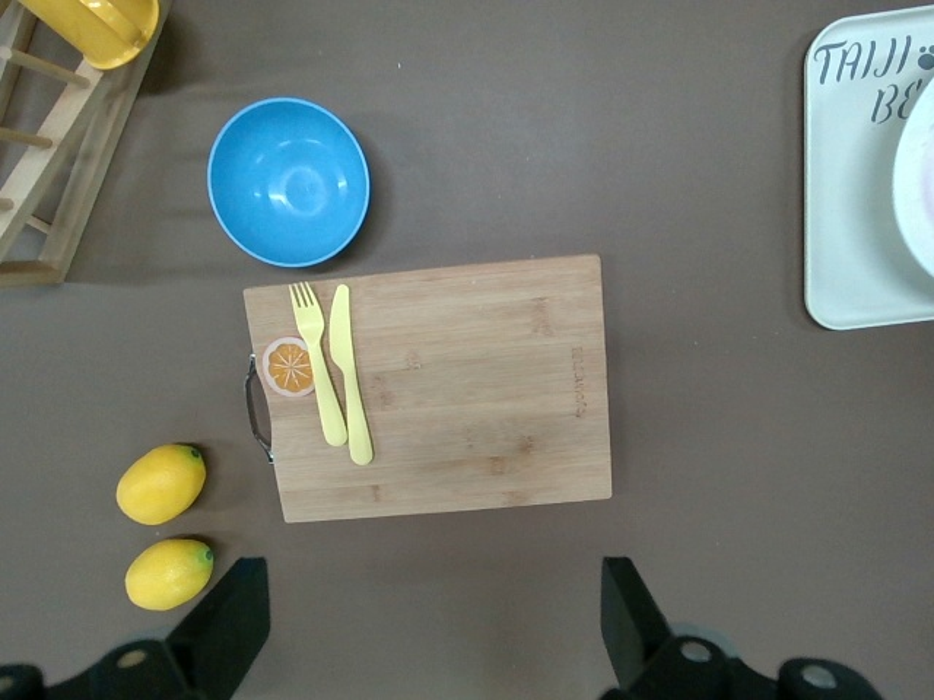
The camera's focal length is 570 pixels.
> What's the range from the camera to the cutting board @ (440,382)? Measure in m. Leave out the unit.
0.537
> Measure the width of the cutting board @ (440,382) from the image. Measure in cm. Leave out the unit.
32.3
